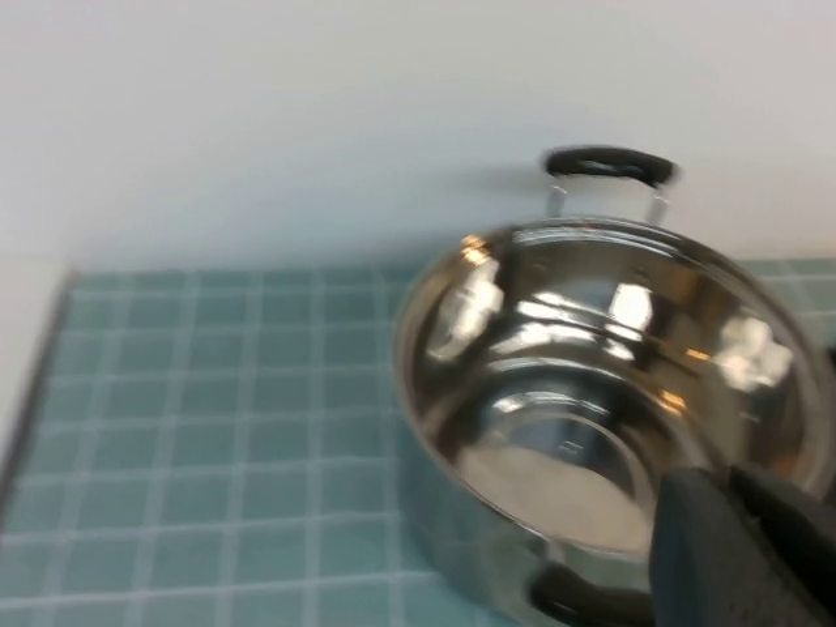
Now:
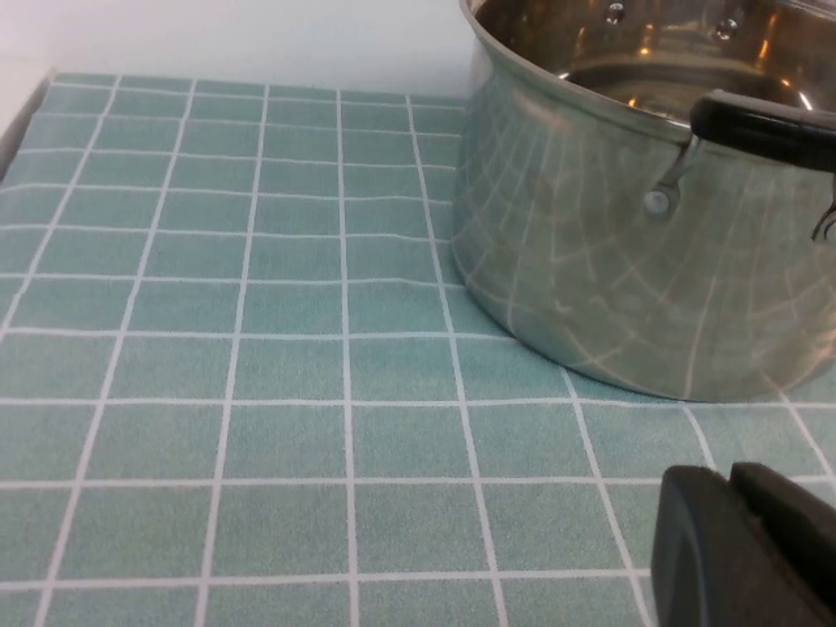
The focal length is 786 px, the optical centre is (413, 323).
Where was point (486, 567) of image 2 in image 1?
out of view
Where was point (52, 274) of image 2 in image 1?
[76, 531]
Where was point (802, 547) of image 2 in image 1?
on the gripper
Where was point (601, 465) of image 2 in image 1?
out of view
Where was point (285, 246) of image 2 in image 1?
[260, 481]
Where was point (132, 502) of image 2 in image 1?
out of view
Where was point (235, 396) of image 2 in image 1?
out of view
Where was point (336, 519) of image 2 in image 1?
out of view
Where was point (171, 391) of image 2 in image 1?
out of view
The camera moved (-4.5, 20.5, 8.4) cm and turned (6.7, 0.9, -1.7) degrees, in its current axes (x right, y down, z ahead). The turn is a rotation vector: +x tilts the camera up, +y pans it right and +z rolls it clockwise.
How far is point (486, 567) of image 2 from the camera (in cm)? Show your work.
Match in image 1: out of view, so can't triangulate
Depth ≈ 28.3 cm
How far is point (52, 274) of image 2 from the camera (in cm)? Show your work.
Match in image 1: (76, 531)
Lens distortion: small
With the camera's turn undone = (76, 531) rotated by (-6.7, -0.9, 1.7) degrees = (40, 624)
Shift in y = 624 - 274 = 350 px
Pixels from centre = 624 - 323 = 301 px
Depth = (focal length × move down - pixels from centre × move ahead) / shift = (786 × 20.5 - 301 × 8.4) / 350 = (16113 - 2528.4) / 350 = 13584.6 / 350 = 38.8 cm
